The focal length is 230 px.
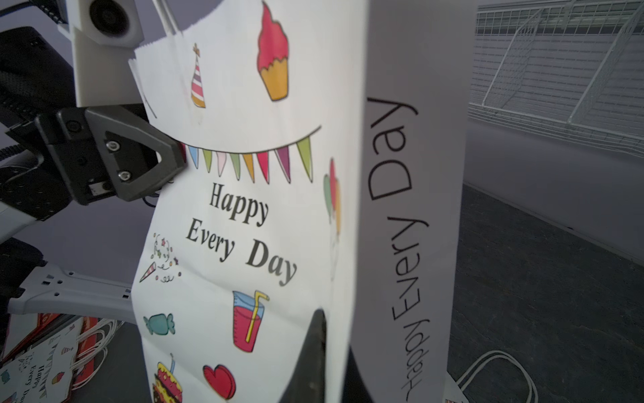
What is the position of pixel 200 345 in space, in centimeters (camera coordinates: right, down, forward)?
(-8.8, 9.9, 16.1)

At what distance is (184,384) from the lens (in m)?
0.173

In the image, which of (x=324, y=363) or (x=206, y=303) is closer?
(x=324, y=363)

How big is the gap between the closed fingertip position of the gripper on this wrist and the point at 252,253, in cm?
6.4

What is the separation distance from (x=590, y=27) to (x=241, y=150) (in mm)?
511

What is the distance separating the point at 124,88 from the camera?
0.529ft

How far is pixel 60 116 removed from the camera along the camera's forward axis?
138mm

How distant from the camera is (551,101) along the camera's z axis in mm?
400

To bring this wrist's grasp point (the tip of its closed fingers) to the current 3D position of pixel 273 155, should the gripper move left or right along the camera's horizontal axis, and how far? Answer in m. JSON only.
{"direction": "left", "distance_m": 0.023}

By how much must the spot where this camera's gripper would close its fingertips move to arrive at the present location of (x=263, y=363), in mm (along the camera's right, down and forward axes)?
(-37, 45, 42)

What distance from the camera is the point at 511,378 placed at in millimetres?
366

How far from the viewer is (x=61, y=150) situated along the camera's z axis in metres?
0.141

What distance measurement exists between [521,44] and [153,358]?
2.139ft

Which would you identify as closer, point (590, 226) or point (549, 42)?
point (549, 42)

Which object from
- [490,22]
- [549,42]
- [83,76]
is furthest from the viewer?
[490,22]

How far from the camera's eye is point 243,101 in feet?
0.344

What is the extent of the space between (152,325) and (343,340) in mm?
189

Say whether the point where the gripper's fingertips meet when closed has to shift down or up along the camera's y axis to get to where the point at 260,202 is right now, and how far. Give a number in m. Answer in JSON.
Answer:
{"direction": "up", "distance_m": 0.047}

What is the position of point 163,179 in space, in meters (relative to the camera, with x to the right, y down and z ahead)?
(-0.112, -0.011, 0.157)

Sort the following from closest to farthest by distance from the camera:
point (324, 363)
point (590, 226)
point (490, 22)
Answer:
1. point (324, 363)
2. point (490, 22)
3. point (590, 226)

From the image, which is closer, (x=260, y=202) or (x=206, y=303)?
(x=260, y=202)

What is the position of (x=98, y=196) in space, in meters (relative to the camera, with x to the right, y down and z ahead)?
(-0.159, 0.001, 0.159)

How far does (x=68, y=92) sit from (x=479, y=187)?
2.509ft

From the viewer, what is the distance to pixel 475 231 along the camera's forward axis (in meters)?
0.549

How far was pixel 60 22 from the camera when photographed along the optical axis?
13.5cm

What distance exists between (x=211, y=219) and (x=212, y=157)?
0.132ft

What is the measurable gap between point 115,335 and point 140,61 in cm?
75.2
